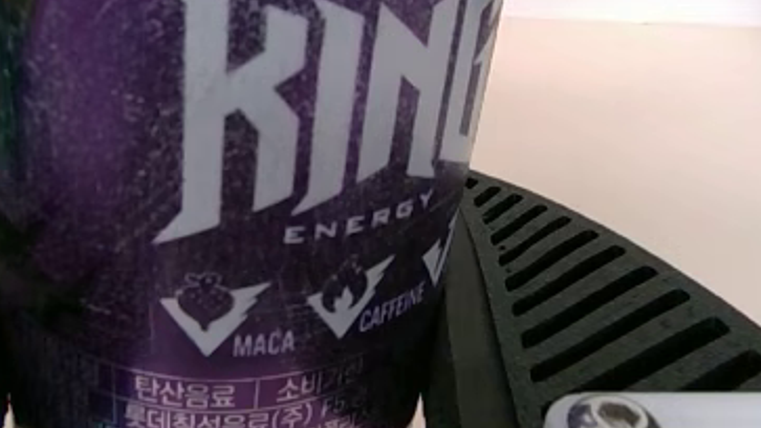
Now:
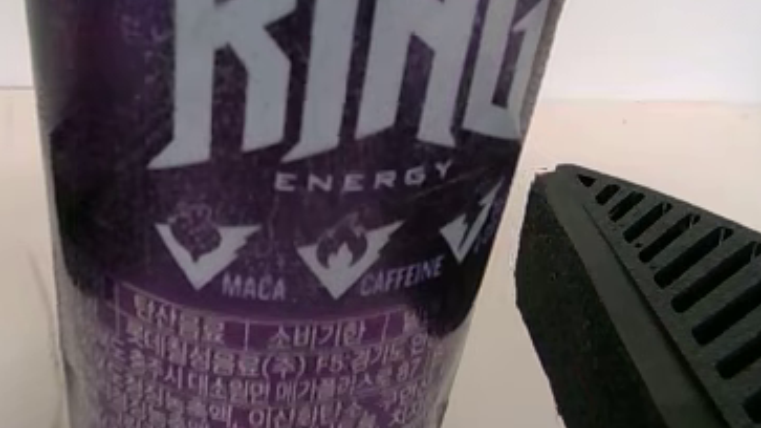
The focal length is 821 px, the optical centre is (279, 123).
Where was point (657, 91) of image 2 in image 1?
[664, 17]
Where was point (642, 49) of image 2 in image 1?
out of view
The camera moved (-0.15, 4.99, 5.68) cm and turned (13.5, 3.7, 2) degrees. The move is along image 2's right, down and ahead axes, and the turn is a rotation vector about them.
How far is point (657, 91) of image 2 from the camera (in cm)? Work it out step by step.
Match in image 1: (664, 17)
Lens distortion: small
Corrected for the turn = (664, 17) rotated by (-13.5, -3.7, -2) degrees = (599, 200)
Shift in y = 200 - 91 = 109 px
Pixels from centre = 200 - 123 = 77 px
Depth = (focal length * move down - pixels from centre * move ahead) / shift = (821 * 4.99 - 77 * 5.68) / 109 = (4096.79 - 437.36) / 109 = 3659.43 / 109 = 33.6 cm
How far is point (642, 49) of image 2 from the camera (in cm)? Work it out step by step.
Match in image 1: out of view, so can't triangulate
Depth: about 32.6 cm
